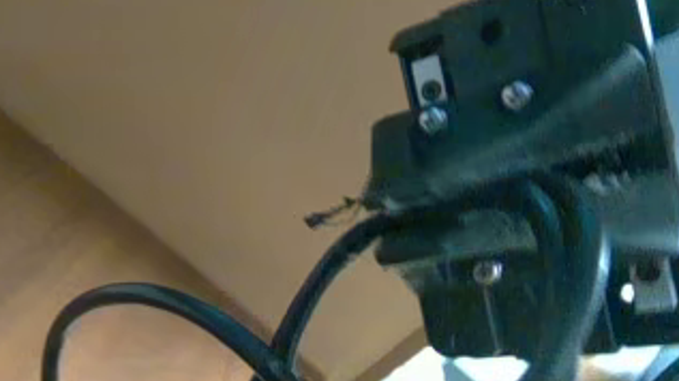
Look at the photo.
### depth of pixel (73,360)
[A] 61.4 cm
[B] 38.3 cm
[A]

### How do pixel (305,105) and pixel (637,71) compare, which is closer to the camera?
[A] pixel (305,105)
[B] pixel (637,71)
[B]

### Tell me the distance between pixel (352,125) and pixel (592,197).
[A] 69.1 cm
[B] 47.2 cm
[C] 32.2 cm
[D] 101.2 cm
[A]

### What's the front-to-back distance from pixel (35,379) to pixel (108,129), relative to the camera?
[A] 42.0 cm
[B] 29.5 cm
[B]

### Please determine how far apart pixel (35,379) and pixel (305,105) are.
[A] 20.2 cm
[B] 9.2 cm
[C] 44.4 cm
[C]

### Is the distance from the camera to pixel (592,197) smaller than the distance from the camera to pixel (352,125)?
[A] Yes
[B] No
[A]

